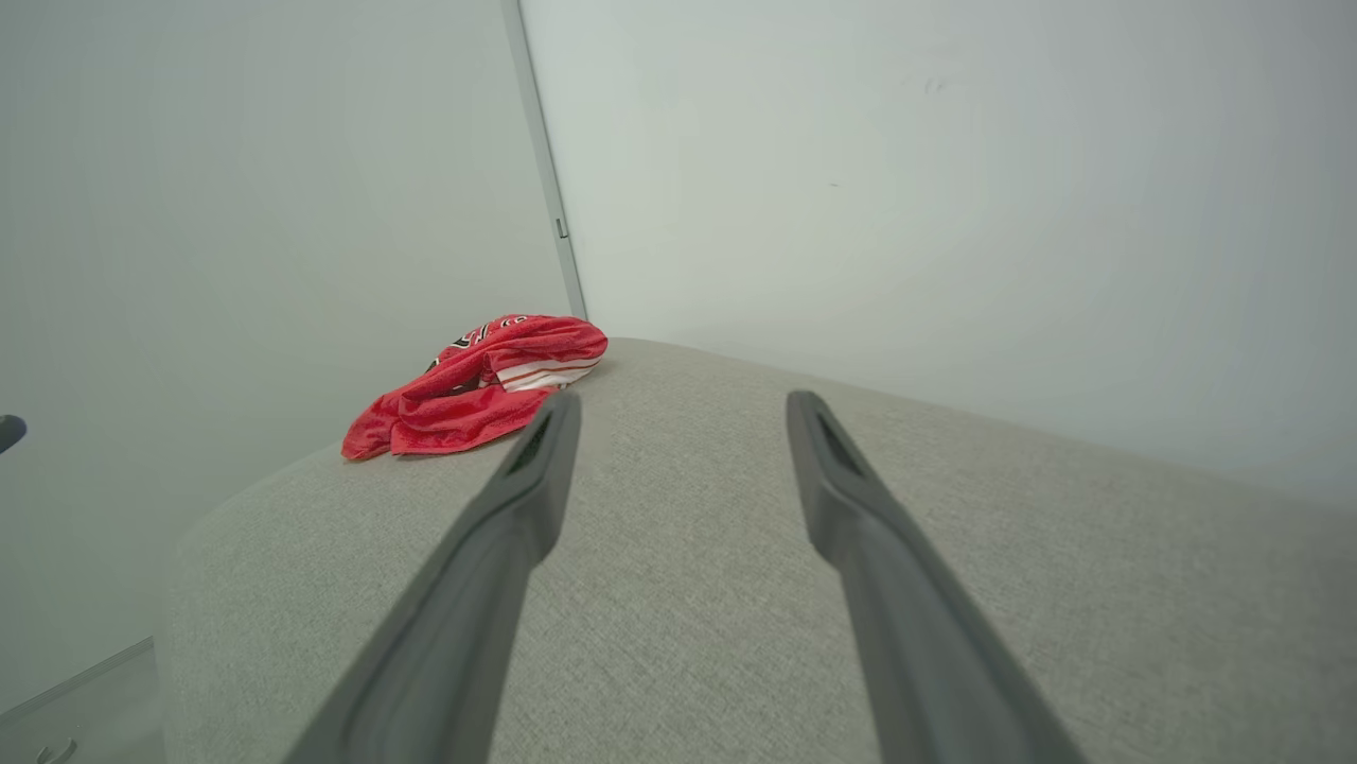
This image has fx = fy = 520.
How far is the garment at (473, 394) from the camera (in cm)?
47.5
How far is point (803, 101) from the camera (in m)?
0.585
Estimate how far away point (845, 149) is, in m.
0.572
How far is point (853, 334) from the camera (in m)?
0.645
